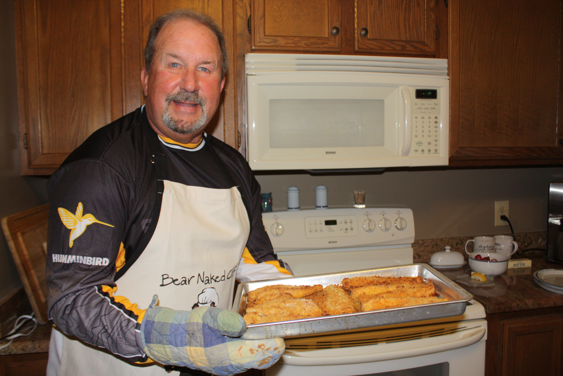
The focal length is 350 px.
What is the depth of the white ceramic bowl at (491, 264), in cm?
183.0
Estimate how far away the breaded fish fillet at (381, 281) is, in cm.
107.2
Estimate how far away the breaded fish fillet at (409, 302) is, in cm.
92.6
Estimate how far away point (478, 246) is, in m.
1.948
